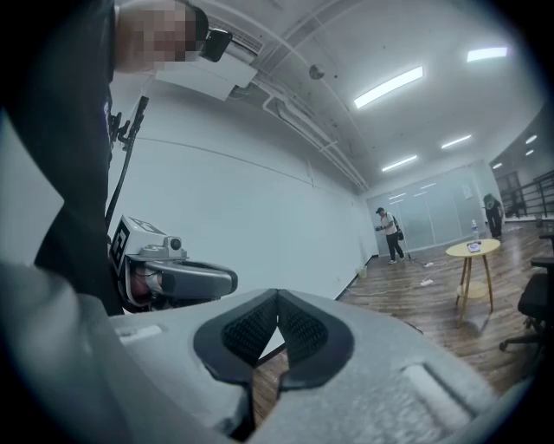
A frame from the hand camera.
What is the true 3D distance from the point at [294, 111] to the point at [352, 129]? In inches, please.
94.0
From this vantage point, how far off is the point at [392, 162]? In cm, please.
316.9
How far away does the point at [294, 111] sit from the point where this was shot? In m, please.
1.405
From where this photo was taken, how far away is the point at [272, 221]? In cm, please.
148.3
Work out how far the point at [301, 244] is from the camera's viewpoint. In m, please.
1.716
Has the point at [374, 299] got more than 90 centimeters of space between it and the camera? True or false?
true
